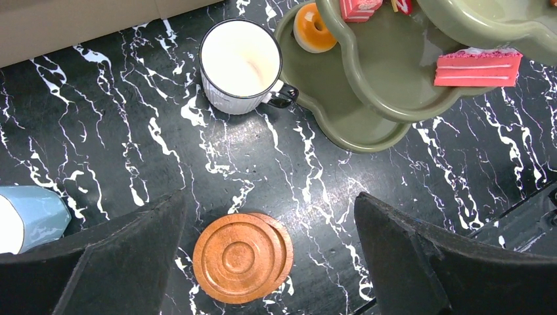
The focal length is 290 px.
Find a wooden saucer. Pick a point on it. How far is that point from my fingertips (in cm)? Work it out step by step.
Where the fingertips would meet: at (268, 194), depth: about 14.9 cm
Wooden saucer: at (238, 259), depth: about 35.3 cm
Ahead = object depth - fingertip depth = 35.3 - 14.9 = 20.4 cm
Right of the fingertips: about -4.1 cm
Down from the fingertips: about 10.6 cm
Distance = sqrt(ahead^2 + right^2 + down^2) = sqrt(20.4^2 + (-4.1)^2 + 10.6^2) = 23.4 cm
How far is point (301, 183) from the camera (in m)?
0.407
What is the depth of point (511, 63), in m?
0.274
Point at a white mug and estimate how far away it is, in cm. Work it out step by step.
Position in the image: (240, 56)
Opposite edges: (201, 71), (282, 59)
Size in the image = sqrt((282 - 201)^2 + (71 - 59)^2) = 82 px
Real size: about 8.7 cm
Distance = focal length * real size / size in the image = 290 * 8.7 / 82 = 30.8 cm
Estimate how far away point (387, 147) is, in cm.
42.4
